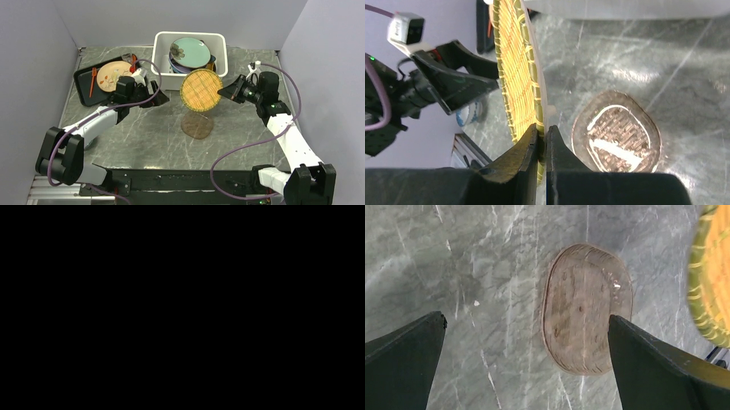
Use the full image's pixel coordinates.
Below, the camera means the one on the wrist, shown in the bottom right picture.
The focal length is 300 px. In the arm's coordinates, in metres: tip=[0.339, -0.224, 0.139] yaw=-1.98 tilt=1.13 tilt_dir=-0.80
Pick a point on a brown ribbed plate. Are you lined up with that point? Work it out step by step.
Brown ribbed plate: pixel (586, 307)
Spot straight below the gripper: (437, 318)
Offset right in the image ≈ 0.179 m
Offset up in the image ≈ 0.015 m
Image right, in the arm's axes = (cos(yaw), sin(yaw)) = (cos(-1.98), sin(-1.98)) = (-0.398, -0.917)
Image up, in the arm's axes = (-sin(yaw), cos(yaw)) = (0.917, -0.398)
Move = offset right * image right + offset up * image up = 0.179 * (-0.398, -0.917) + 0.015 * (0.917, -0.398) = (-0.057, -0.170) m
Target = tip + move = (0.339, -0.224) + (-0.057, -0.170) = (0.282, -0.394) m
Distance to move = sqrt((-0.057)^2 + (-0.170)^2) = 0.179 m
Lined up (within 0.02 m)? 0.179 >= 0.02, so no
